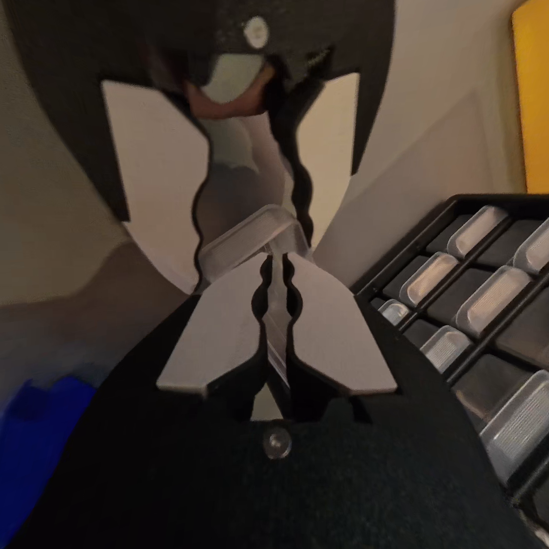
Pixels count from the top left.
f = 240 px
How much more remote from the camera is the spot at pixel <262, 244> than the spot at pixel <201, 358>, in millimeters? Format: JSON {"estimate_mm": 54}
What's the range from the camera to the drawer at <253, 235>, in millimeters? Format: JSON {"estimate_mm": 124}
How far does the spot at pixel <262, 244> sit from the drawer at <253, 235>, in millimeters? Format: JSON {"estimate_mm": 7}
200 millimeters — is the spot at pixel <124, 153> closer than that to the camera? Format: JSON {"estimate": true}
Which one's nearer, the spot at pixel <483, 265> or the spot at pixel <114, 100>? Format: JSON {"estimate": "spot at pixel <114, 100>"}
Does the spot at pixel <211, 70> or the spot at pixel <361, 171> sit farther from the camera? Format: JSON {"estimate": "spot at pixel <361, 171>"}
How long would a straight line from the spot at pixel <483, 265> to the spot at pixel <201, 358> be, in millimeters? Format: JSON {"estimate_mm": 220}
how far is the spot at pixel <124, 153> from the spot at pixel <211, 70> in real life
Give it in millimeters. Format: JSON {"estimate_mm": 34}
